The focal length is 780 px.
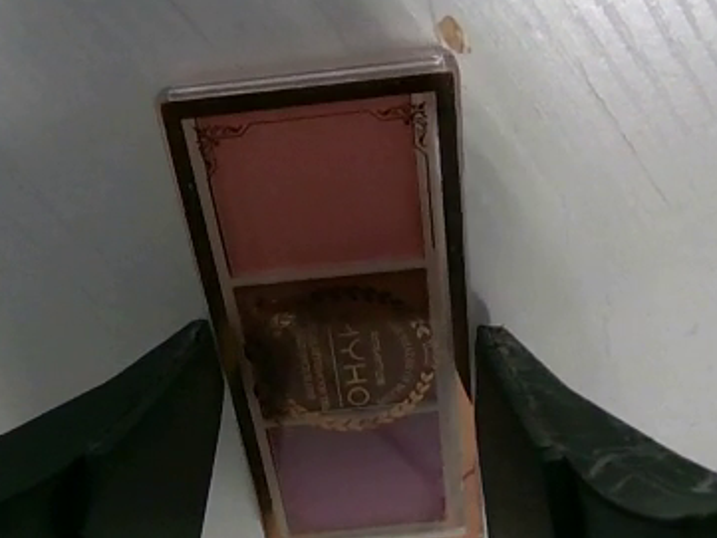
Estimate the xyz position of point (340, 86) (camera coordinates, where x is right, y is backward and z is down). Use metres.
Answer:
(-0.003, -0.121, -0.028)

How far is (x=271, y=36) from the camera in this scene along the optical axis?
12.2cm

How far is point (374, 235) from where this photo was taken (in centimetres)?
13.3

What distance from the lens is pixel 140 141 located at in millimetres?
130

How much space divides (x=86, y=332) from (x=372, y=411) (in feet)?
0.186

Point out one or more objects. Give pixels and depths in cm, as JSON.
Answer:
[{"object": "pink-brown palette", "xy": [342, 304], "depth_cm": 14.0}]

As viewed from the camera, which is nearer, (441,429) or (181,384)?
(181,384)

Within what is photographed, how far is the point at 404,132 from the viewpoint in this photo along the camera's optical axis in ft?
0.408

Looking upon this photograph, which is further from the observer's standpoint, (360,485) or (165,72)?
(360,485)

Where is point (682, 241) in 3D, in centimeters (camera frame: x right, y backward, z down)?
(6.0, -14.2, -0.5)

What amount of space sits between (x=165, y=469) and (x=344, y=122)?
0.058m

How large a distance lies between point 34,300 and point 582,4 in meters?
0.109

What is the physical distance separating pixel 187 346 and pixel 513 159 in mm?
63

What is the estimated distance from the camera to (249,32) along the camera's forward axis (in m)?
0.121

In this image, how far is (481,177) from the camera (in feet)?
0.442

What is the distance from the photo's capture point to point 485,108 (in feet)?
0.420

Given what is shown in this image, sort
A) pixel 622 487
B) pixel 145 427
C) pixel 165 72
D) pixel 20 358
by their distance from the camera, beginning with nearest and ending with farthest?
pixel 622 487, pixel 145 427, pixel 165 72, pixel 20 358

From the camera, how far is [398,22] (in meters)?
0.121
